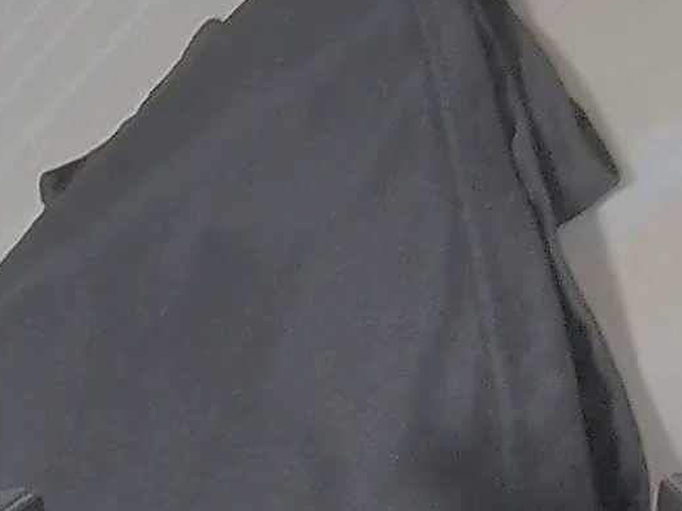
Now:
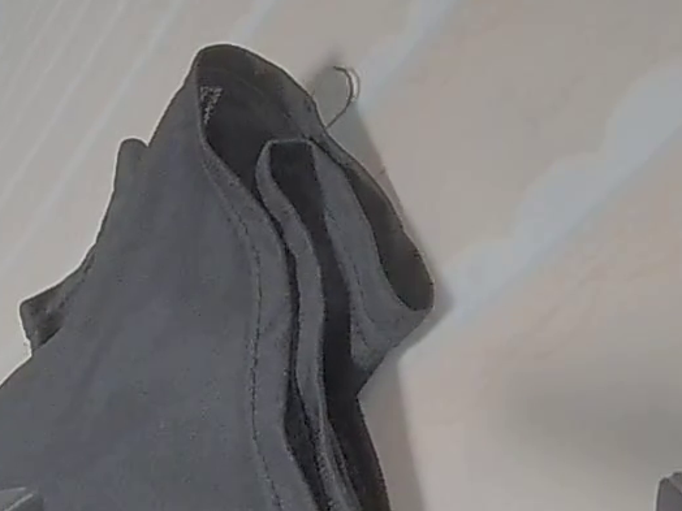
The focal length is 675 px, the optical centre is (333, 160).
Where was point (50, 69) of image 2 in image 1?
[31, 21]
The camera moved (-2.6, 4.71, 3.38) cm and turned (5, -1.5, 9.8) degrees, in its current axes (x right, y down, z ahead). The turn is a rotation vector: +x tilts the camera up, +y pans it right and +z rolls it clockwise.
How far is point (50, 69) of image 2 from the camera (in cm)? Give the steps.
Same point in image 1: (31, 21)
Lens distortion: too large to triangulate
Estimated depth ≈ 51.8 cm
